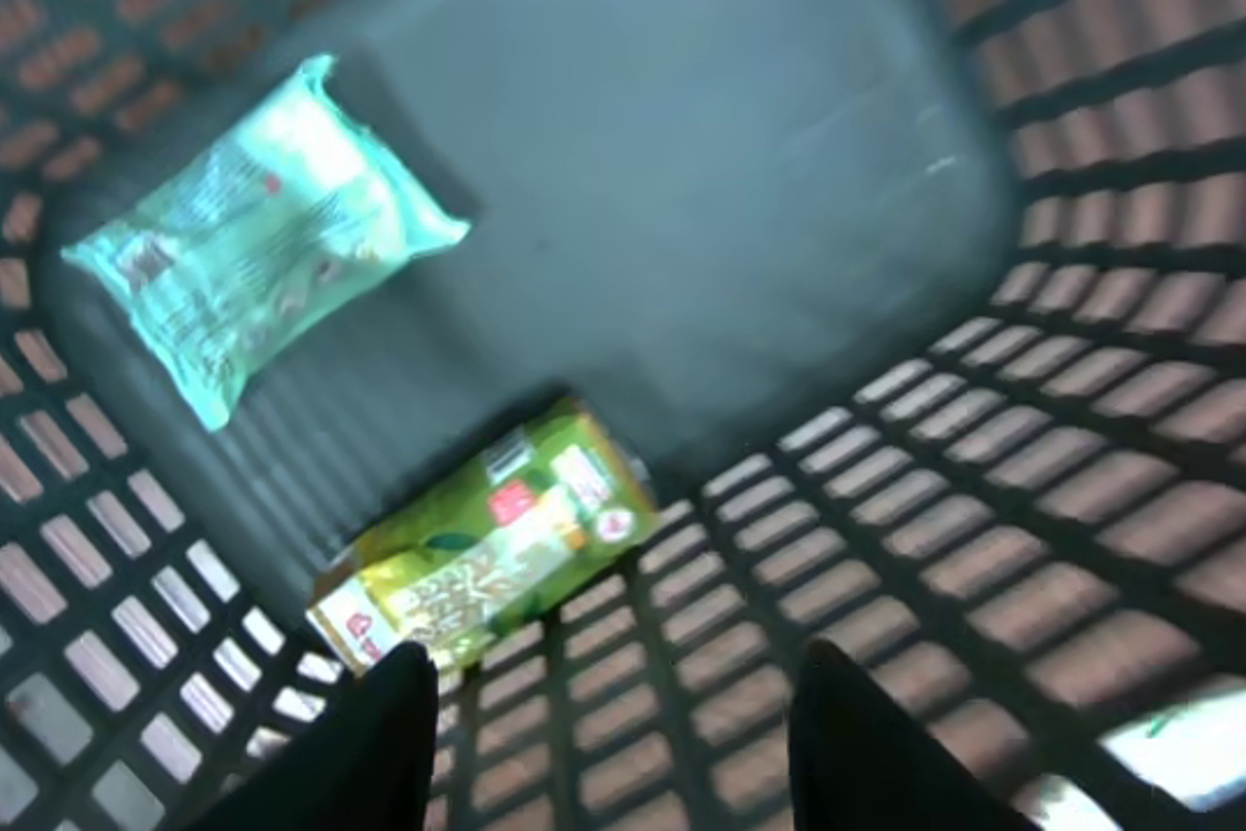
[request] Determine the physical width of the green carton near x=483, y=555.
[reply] 6.5 centimetres
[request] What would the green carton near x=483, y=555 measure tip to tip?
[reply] 13.2 centimetres
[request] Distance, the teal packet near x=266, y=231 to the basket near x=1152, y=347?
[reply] 29.0 centimetres
